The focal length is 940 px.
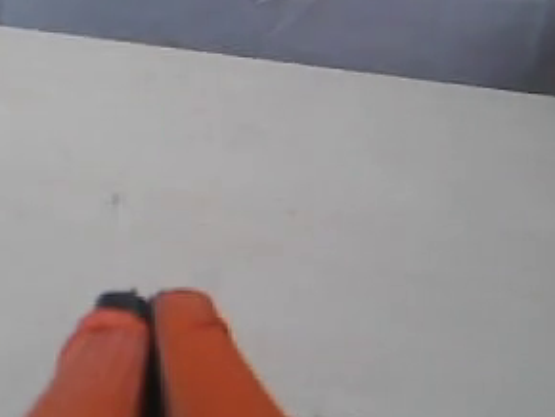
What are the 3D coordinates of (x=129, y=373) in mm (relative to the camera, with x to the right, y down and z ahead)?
(-15, 16, 94)

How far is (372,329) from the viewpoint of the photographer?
526 millimetres

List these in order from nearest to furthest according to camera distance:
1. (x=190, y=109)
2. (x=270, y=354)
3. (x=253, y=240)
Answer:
(x=270, y=354) < (x=253, y=240) < (x=190, y=109)

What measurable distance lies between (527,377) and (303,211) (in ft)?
0.510

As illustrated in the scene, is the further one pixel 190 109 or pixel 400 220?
pixel 190 109

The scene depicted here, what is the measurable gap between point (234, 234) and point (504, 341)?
157 mm

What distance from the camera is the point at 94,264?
530 millimetres

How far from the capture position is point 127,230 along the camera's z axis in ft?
1.818

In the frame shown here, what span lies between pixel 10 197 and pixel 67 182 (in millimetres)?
37

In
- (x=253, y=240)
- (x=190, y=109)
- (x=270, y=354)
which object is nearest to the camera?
(x=270, y=354)

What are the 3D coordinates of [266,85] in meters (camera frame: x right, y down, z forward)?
(-0.007, -0.090, 0.689)

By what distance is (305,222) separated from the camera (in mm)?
582

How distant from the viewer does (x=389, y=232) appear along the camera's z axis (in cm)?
58.7

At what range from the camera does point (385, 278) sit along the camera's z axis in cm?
55.7

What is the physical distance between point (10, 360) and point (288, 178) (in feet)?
0.721

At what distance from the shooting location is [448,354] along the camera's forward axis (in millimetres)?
522

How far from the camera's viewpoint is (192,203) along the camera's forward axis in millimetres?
580

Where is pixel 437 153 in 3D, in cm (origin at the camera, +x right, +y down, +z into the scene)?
(10.6, -3.7, 65.3)

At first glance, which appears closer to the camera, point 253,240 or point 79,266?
point 79,266

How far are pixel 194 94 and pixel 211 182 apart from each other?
0.313ft

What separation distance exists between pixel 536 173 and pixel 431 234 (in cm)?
10.6

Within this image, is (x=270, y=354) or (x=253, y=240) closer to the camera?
(x=270, y=354)

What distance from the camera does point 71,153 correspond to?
59.8 cm
